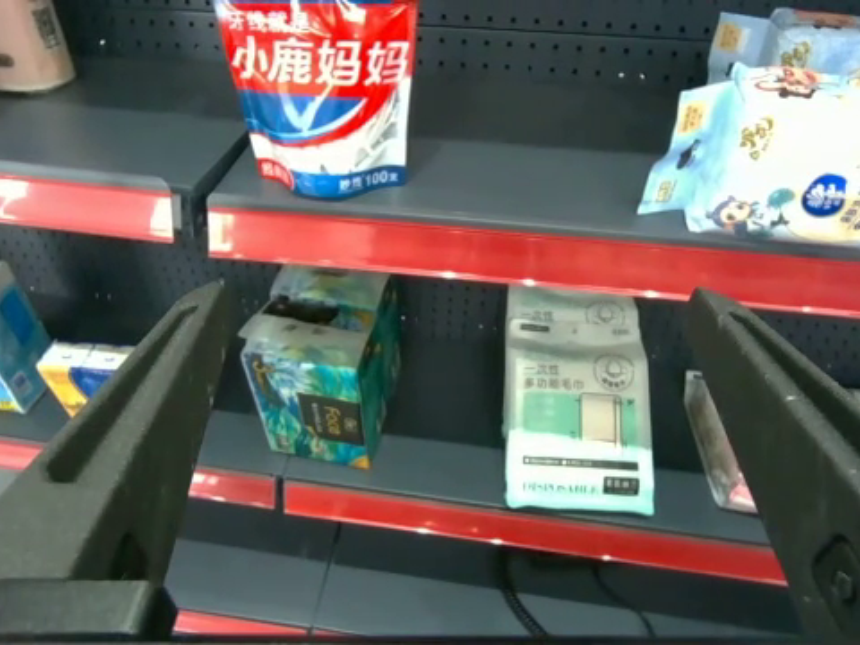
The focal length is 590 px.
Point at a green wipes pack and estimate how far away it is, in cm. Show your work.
Location: (576, 405)
Opposite edges: (506, 402), (647, 402)
Span in pixels = 647 − 506 = 141 px
Real span ≈ 16.7 cm
Depth = focal length × real span / span in pixels = 590 × 16.7 / 141 = 69.9 cm
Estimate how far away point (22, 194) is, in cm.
46.0
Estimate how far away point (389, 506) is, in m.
0.677
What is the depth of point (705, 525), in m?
0.673
